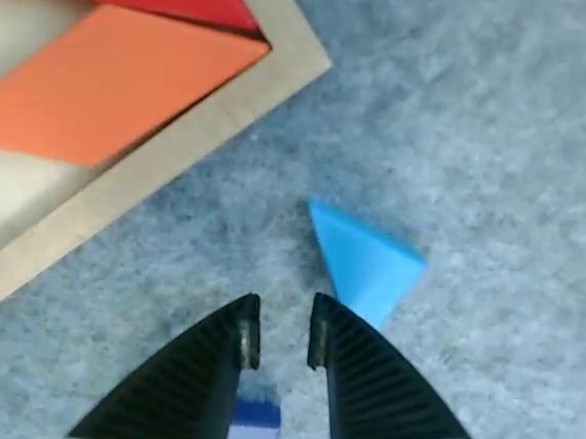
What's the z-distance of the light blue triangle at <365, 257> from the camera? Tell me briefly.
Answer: Looks like 0.117 meters.
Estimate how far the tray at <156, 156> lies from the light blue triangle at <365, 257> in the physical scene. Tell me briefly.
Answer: Close to 0.057 meters.
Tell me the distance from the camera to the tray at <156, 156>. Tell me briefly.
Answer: The camera is 0.107 meters from the tray at <156, 156>.
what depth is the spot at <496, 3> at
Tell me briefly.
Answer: That's 0.106 meters.
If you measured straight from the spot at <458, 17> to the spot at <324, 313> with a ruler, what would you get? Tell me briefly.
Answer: I get 0.076 meters.
